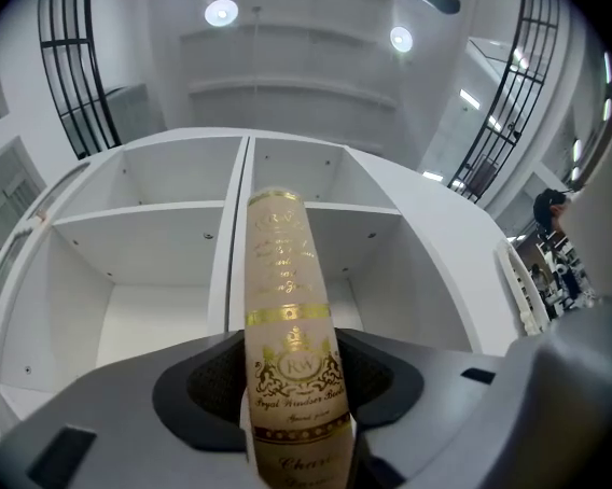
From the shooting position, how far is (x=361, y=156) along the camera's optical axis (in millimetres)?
1210

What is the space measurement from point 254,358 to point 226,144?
50.6cm

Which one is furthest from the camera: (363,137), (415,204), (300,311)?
(363,137)

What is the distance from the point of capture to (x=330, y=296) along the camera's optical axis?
405 mm

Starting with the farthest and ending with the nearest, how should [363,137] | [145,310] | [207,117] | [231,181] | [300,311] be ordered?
[363,137] → [207,117] → [145,310] → [231,181] → [300,311]

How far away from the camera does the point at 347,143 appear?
388.2 centimetres

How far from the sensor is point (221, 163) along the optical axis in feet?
1.385

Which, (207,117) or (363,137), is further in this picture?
(363,137)

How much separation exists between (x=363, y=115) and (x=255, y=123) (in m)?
2.604

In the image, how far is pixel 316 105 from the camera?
10.130 feet

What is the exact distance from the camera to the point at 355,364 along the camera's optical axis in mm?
64

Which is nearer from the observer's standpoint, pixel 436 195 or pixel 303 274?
pixel 303 274

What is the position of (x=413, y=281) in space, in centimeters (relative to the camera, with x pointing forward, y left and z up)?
(24.7, -18.1, -6.1)

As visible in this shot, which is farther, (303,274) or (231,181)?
(231,181)

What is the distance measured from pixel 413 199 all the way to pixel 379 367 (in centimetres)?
106.9

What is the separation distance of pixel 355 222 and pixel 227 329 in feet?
0.769

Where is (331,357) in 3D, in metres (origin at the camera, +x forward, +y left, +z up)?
(0.062, -0.012, -0.048)

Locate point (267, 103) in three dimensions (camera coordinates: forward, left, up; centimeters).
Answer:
(291.4, 78.7, 315.1)

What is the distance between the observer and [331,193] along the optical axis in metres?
0.545

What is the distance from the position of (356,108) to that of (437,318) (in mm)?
4635

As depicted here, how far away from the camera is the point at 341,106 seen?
123.90 inches

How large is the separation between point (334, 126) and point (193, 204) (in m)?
4.476

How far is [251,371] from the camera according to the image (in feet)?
0.200
